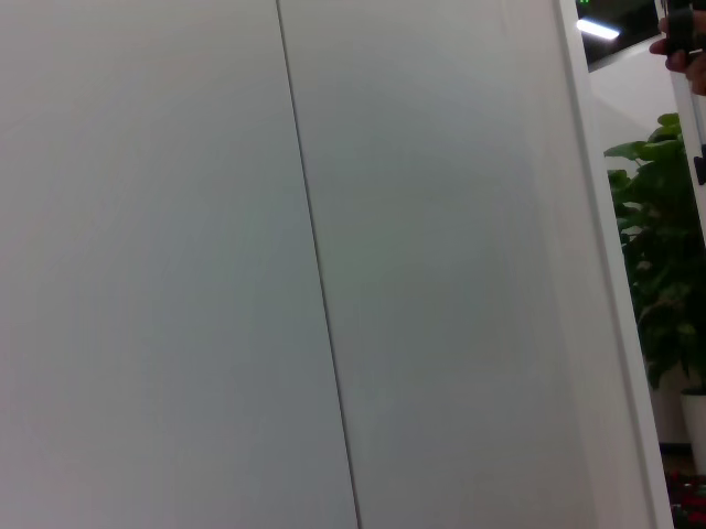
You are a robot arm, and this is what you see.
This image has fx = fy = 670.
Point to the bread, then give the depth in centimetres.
I'd need a view that shows the bread, and this one doesn't.
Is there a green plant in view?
yep
